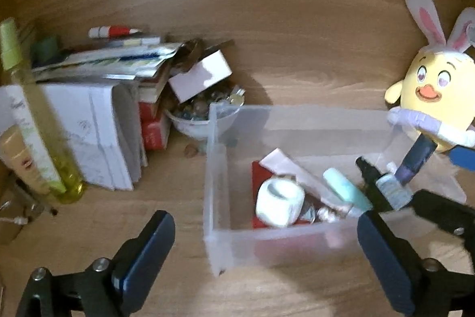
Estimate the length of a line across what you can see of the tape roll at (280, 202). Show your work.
Physical span ~ 3.8 cm
Edges: (257, 194), (301, 208)
Span in pixels = sqrt((301 - 257)**2 + (208 - 194)**2) = 46 px
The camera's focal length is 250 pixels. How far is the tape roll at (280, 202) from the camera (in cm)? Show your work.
Depth = focal length * physical span / span in pixels = 250 * 3.8 / 46 = 20.7 cm
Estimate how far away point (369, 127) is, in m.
0.323
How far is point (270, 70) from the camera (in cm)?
37.6
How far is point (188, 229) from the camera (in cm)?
23.5
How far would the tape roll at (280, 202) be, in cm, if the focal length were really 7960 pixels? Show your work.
Depth = focal length * physical span / span in pixels = 7960 * 3.8 / 46 = 657.6 cm
